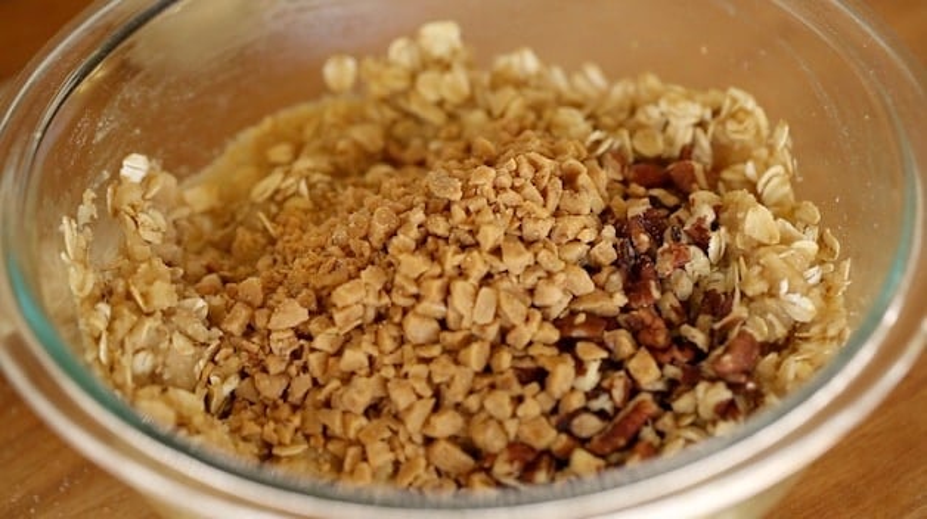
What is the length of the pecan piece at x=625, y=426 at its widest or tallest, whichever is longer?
Approximately 1.7 cm.
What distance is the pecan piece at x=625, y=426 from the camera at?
Approximately 36.7 cm.
